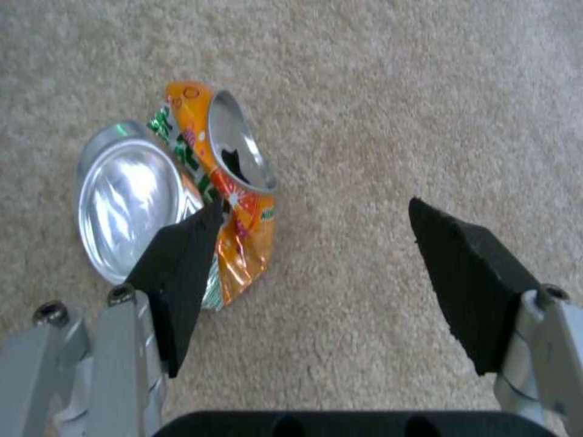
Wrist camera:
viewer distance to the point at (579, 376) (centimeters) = 6.5
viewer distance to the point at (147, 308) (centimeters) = 7.9
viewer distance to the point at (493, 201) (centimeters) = 27.0
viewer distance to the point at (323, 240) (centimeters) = 20.3
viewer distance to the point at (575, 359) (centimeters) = 6.6
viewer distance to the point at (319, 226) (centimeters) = 20.5
